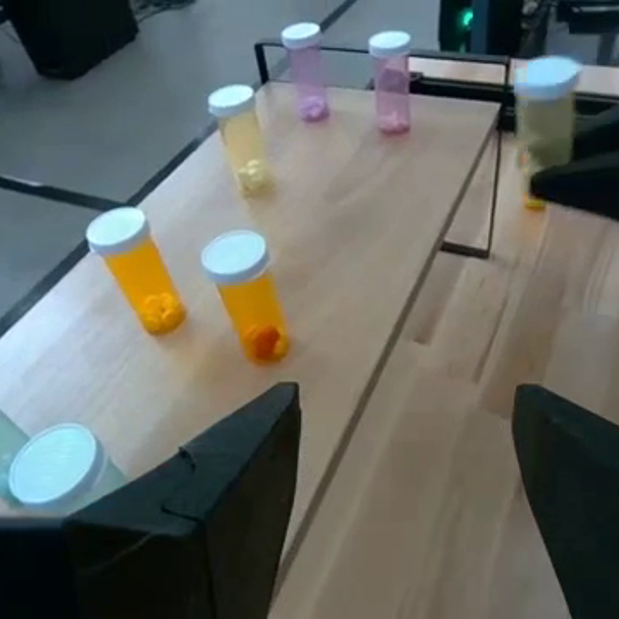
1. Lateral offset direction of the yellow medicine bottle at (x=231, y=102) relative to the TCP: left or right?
Left.
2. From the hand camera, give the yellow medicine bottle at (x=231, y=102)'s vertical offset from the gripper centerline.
Up by 2.4 inches.
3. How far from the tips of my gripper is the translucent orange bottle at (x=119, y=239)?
Approx. 7.1 inches.
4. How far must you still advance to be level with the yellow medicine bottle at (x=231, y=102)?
Approx. 9.4 inches.
